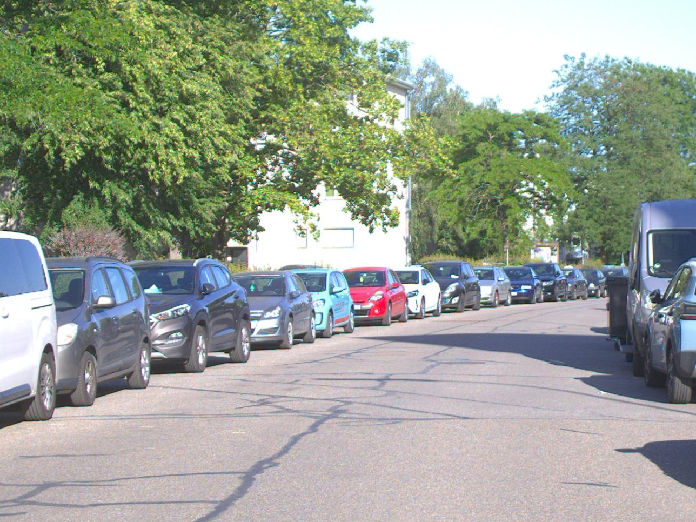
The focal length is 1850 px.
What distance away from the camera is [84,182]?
56474 mm

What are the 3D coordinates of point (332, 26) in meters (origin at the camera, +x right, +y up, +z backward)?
(-0.56, 8.26, -65.63)

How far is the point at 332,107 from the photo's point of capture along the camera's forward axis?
64.5 meters

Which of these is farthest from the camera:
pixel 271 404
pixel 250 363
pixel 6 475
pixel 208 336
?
pixel 250 363

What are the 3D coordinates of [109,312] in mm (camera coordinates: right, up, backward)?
(-2678, -573, -20884)

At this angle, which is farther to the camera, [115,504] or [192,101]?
[192,101]

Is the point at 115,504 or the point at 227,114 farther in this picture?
the point at 227,114

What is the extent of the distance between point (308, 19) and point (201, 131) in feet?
37.2

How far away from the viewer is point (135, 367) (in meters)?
21.9

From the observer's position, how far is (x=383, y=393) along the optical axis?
2095 cm

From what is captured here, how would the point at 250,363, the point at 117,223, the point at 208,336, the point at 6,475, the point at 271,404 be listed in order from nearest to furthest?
the point at 6,475
the point at 271,404
the point at 208,336
the point at 250,363
the point at 117,223

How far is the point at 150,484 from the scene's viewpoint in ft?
41.4

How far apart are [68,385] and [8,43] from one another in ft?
56.7

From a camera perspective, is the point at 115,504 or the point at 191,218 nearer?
the point at 115,504

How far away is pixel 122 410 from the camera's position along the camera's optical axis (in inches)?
762

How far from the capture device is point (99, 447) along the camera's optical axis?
15269 mm

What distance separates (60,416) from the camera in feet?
60.3

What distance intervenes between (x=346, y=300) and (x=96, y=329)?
1933 centimetres

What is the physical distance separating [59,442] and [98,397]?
4312 millimetres

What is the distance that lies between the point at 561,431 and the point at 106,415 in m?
4.85

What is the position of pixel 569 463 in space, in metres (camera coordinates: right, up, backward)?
(1.67, -1.52, -13.92)

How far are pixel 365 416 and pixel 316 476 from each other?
5.16 metres

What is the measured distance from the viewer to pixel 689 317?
65.8ft
